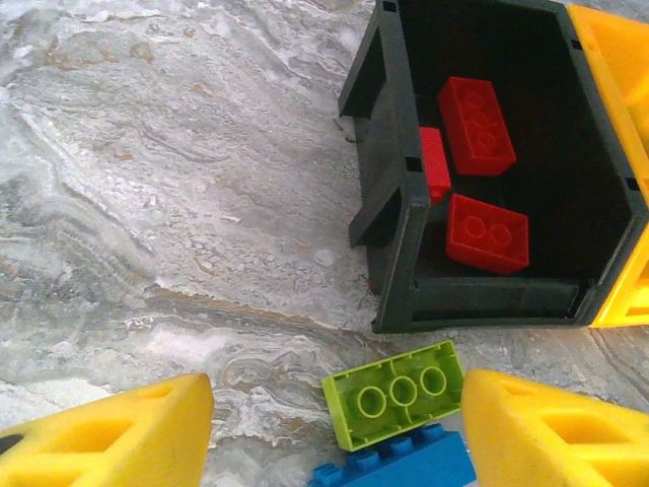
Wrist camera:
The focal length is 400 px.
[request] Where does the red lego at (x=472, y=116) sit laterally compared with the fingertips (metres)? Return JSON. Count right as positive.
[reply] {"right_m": 0.088}
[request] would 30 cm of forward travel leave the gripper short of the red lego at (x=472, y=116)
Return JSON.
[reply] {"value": false}
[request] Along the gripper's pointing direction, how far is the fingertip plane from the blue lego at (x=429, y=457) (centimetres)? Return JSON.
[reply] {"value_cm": 4.0}
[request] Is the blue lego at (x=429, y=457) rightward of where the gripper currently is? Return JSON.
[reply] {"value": true}
